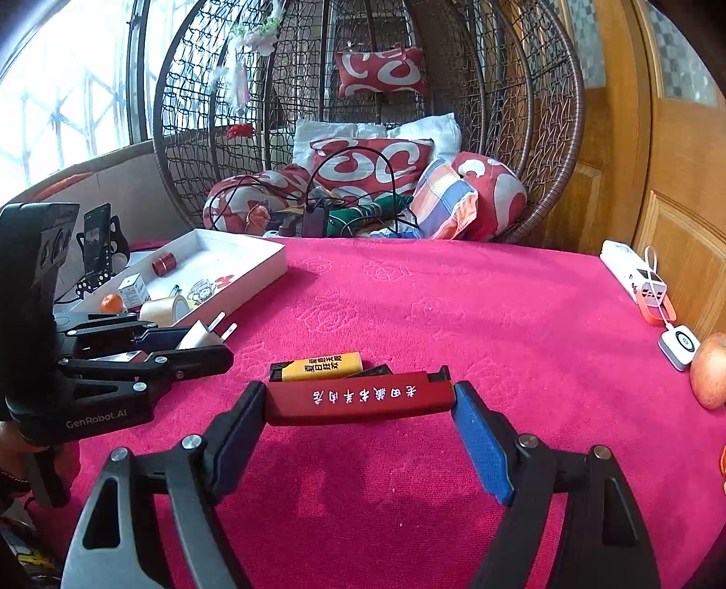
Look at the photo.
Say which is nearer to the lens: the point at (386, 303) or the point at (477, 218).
Looking at the point at (386, 303) and the point at (477, 218), what sits nearer the lens is the point at (386, 303).

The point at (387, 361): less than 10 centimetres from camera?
no

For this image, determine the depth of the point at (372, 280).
In this image, the depth of the point at (372, 280) is roughly 35.7 centimetres.

